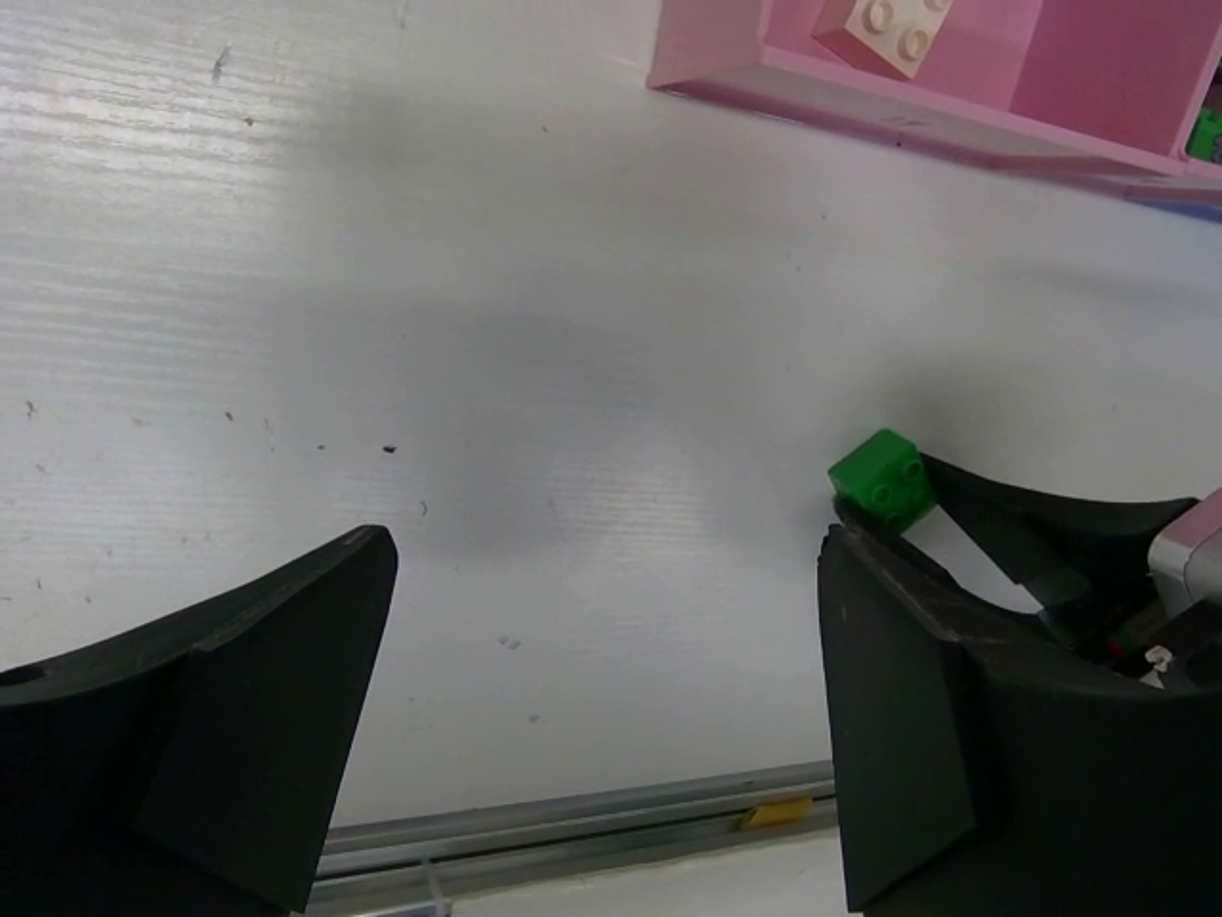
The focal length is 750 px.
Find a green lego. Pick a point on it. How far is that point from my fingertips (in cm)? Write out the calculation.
Where the fingertips would meet: at (580, 549), depth: about 14.9 cm
Green lego: at (881, 476), depth: about 30.3 cm
Ahead = object depth - fingertip depth = 30.3 - 14.9 = 15.4 cm
Right of the fingertips: about 11.5 cm
Down from the fingertips: about -1.2 cm
Total distance = sqrt(ahead^2 + right^2 + down^2) = sqrt(15.4^2 + 11.5^2 + (-1.2)^2) = 19.3 cm
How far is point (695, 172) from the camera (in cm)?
25.1
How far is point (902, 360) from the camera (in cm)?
30.7
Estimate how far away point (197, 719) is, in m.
0.085
